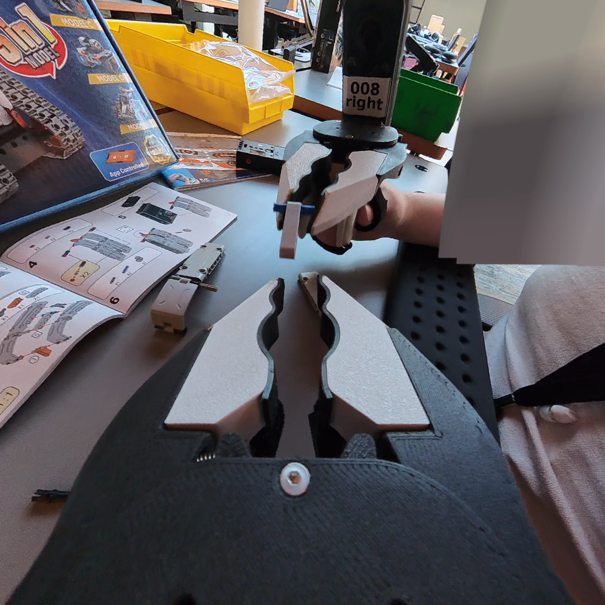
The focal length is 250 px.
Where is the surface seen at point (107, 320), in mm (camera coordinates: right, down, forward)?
(-147, 14, 192)

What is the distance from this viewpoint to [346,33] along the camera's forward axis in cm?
18.5

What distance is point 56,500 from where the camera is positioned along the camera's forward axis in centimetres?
13.4

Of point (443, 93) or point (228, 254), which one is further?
point (443, 93)

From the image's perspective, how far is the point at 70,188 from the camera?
9.24 inches

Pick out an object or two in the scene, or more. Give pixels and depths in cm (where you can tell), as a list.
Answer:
- small grey beam (290, 229): 13.6 cm
- table (255, 235): 31.3 cm
- clear plastic bag (242, 62)
- black battery box (258, 157): 40.0 cm

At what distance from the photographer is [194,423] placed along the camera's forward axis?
0.211 feet

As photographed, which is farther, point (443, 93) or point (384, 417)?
point (443, 93)

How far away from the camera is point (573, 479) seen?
160 millimetres

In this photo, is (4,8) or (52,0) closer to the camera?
(4,8)

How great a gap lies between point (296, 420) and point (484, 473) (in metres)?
0.15

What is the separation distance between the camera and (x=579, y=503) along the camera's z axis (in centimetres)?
15.3

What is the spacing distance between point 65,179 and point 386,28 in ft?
0.95

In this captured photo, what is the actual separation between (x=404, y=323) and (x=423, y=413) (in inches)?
7.43

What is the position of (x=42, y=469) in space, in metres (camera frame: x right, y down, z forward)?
(-0.145, 0.093, 0.141)

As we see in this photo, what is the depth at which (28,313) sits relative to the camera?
177 mm

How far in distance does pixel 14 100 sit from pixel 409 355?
0.34 m

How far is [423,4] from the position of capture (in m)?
4.88
